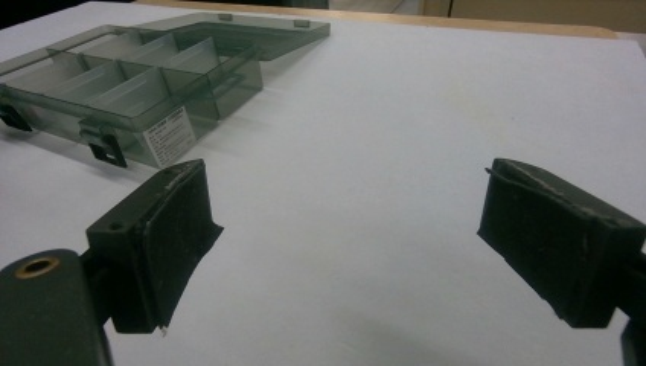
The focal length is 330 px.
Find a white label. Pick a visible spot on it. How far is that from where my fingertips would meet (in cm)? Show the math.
Where the fingertips would meet: at (348, 202), depth ≈ 11.2 cm
White label: at (169, 136), depth ≈ 21.5 cm
Forward = object depth - fingertip depth = 21.5 - 11.2 = 10.3 cm
Right of the fingertips ≈ -10.8 cm
Down from the fingertips ≈ -3.7 cm
Total distance = sqrt(forward^2 + right^2 + down^2) = sqrt(10.3^2 + (-10.8)^2 + (-3.7)^2) = 15.4 cm
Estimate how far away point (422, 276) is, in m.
0.152
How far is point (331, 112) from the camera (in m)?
0.264
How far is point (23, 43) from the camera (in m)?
0.446
